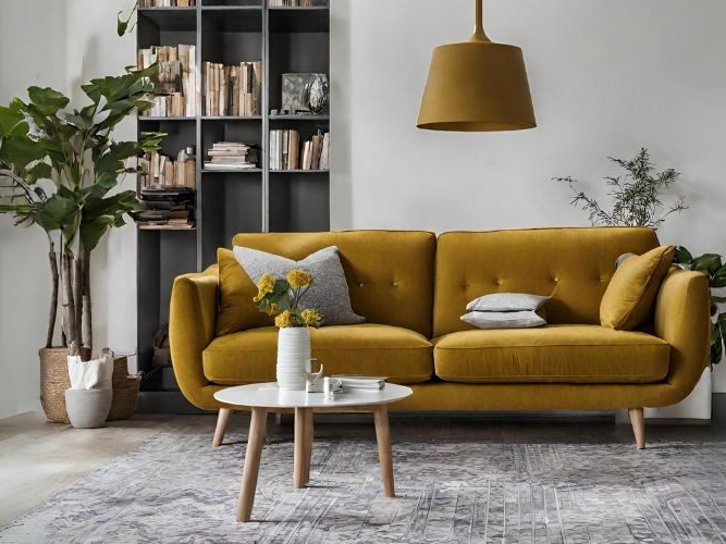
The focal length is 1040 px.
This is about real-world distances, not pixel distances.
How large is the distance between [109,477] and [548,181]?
106 inches

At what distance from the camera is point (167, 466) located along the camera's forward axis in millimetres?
3959

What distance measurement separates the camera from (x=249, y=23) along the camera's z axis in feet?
18.4

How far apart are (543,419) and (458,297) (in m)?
0.77

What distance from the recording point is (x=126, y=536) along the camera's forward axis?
9.60ft

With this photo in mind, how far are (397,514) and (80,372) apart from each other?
231 cm

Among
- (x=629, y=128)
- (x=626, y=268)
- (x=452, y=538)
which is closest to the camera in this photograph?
(x=452, y=538)

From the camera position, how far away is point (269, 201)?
17.9ft

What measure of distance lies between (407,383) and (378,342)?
8.2 inches

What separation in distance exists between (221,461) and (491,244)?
5.49 ft

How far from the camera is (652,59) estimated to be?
205 inches

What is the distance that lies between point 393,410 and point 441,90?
1653 mm

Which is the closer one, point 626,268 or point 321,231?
point 626,268

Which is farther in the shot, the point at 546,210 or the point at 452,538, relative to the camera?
the point at 546,210

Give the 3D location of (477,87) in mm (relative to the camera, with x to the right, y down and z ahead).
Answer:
(424, -685, 3847)

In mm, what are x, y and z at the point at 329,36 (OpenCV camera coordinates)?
(-181, -1271, 5626)

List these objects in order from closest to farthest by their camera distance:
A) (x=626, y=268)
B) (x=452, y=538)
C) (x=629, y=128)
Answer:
(x=452, y=538), (x=626, y=268), (x=629, y=128)

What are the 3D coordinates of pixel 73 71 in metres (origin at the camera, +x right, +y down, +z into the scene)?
(-1.51, -1.05, 5.53)

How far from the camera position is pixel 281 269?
4.64 meters

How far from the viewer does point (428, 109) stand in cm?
393

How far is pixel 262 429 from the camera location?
327 cm

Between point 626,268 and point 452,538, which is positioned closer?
point 452,538

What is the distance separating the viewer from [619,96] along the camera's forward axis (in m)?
5.24
